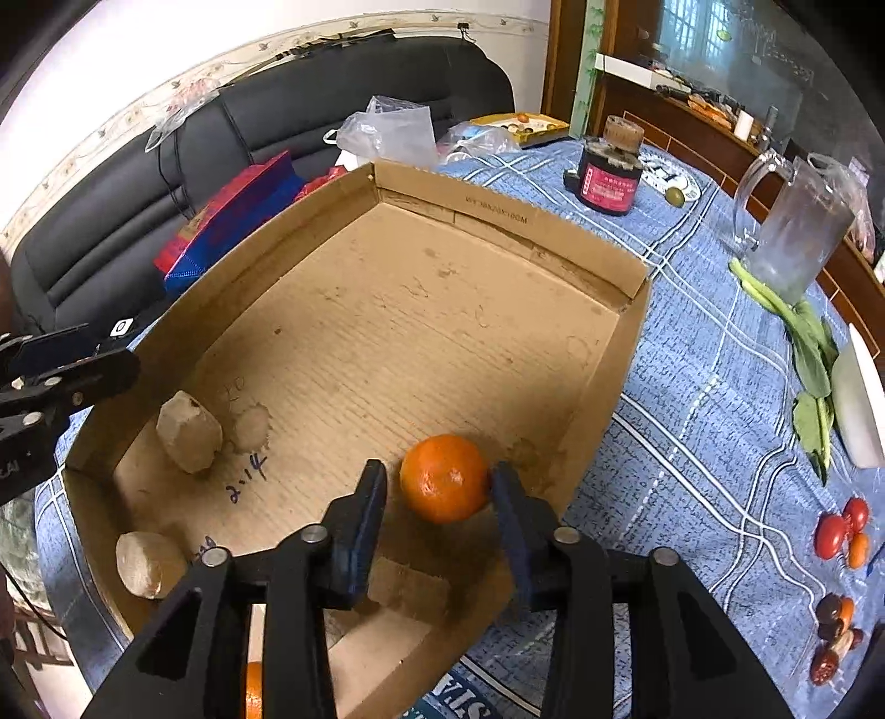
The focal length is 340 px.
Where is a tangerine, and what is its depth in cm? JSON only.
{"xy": [446, 479], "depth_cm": 11.1}
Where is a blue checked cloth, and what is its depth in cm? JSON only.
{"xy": [692, 387], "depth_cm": 15.7}
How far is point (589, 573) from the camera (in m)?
0.061
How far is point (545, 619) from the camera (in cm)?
10.8
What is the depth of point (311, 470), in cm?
13.8
